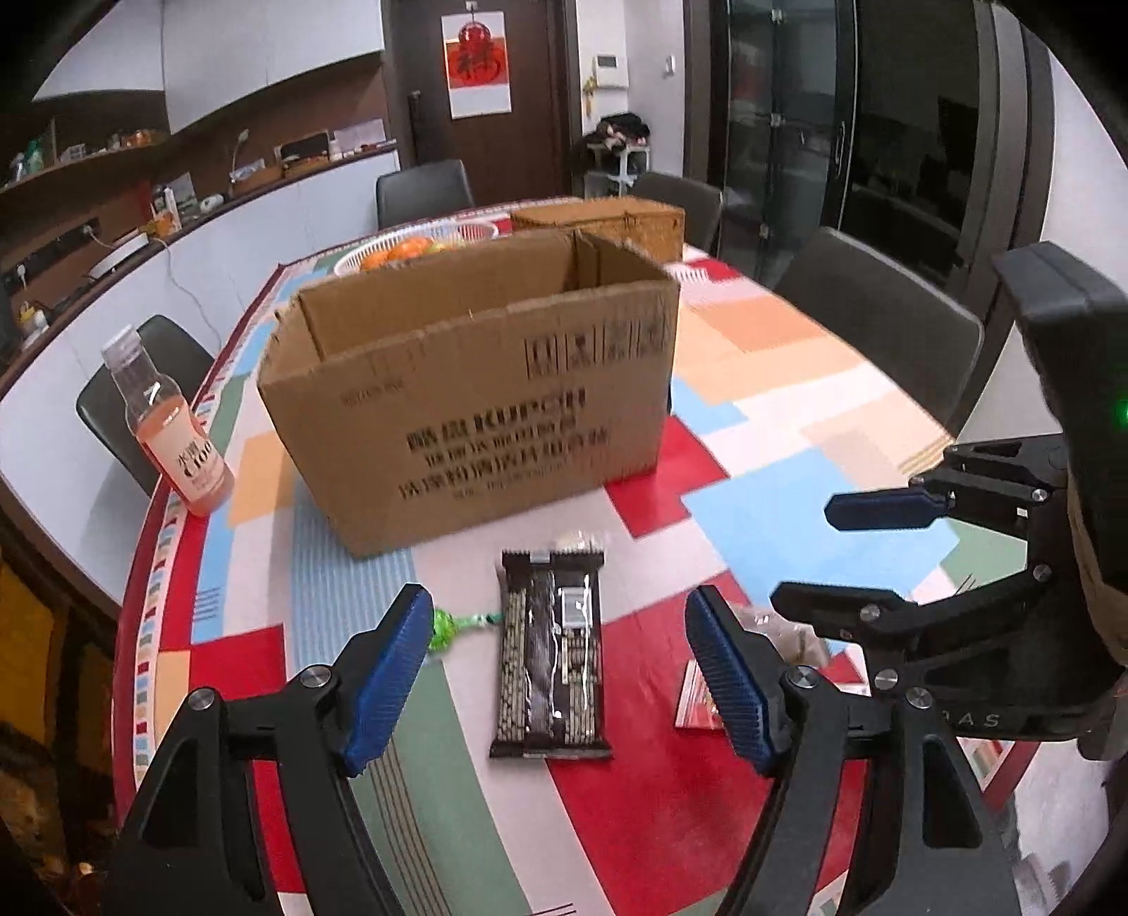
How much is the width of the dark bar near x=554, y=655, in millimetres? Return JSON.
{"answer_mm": 54}
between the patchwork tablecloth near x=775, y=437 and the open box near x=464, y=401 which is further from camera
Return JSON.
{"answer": "patchwork tablecloth"}
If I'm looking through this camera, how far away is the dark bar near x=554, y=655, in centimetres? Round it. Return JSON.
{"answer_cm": 22}
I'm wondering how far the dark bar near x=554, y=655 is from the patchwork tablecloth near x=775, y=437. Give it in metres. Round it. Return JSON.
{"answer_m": 0.27}
